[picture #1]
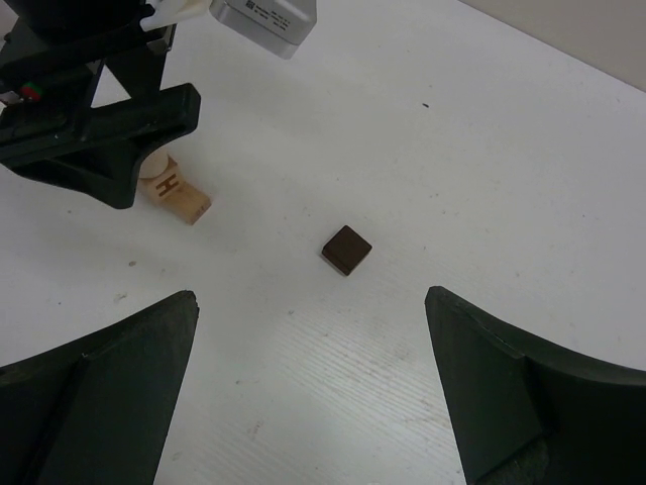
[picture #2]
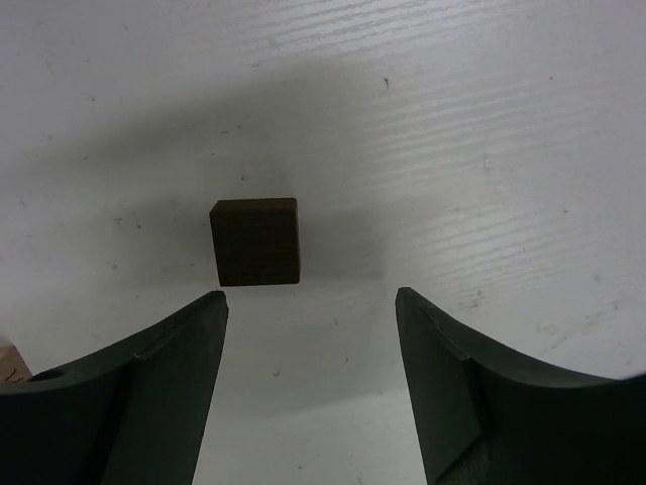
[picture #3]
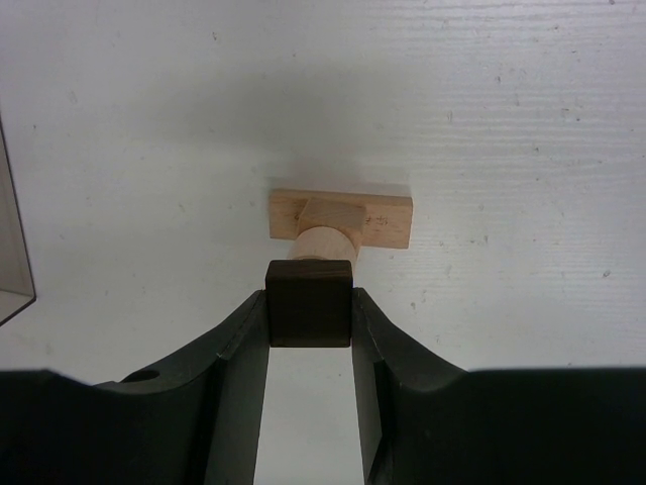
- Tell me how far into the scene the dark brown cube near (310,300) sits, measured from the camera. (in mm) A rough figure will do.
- 138 mm
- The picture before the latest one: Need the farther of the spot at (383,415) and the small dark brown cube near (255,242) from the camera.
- the spot at (383,415)
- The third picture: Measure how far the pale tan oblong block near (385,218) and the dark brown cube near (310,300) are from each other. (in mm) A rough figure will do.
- 82 mm
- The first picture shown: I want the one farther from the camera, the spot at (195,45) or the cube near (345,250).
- the spot at (195,45)
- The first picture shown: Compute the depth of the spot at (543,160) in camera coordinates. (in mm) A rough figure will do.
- 411 mm
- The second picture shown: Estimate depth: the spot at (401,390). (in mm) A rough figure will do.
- 189 mm
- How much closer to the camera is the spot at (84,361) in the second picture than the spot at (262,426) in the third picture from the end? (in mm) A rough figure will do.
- 190 mm
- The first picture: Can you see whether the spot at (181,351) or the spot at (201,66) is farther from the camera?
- the spot at (201,66)
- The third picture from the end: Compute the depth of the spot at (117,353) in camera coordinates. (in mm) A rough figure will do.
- 93 mm
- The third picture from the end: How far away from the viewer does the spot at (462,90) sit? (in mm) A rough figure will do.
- 437 mm
